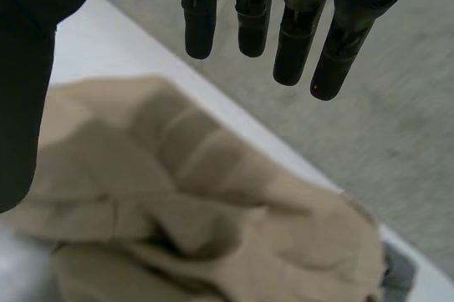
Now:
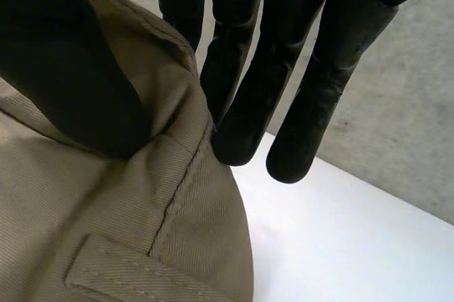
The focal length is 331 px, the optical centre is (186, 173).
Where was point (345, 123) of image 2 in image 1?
[290, 95]
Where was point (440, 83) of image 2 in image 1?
[379, 73]
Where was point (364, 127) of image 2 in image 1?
[306, 102]
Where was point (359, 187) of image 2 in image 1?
[287, 157]
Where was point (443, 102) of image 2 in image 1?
[378, 91]
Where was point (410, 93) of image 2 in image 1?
[352, 77]
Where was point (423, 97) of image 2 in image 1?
[363, 83]
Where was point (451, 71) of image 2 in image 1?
[391, 63]
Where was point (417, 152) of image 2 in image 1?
[347, 134]
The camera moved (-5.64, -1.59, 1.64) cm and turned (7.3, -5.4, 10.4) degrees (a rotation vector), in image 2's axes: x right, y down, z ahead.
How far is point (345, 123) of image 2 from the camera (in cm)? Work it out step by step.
In image 1: (290, 95)
Lens distortion: small
Without the rotation = (290, 95) rotated by (-7.3, 5.4, -10.4) degrees = (310, 116)
Parallax in x = 310 - 345 = -35 px
Pixels from centre = 310 - 186 = 124 px
Depth = (focal length * move right - pixels from centre * move ahead) / parallax = (331 * (-5.64) - 124 * 1.64) / (-35) = (-1866.84 - 203.36) / (-35) = -2070.2 / (-35) = 59.1 cm
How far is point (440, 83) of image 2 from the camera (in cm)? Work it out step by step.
In image 1: (379, 73)
Lens distortion: small
Without the rotation = (379, 73) rotated by (-7.3, 5.4, -10.4) degrees = (396, 77)
Parallax in x = 396 - 440 = -44 px
Pixels from centre = 396 - 186 = 210 px
Depth = (focal length * move right - pixels from centre * move ahead) / parallax = (331 * (-5.64) - 210 * 1.64) / (-44) = (-1866.84 - 344.4) / (-44) = -2211.24 / (-44) = 50.3 cm
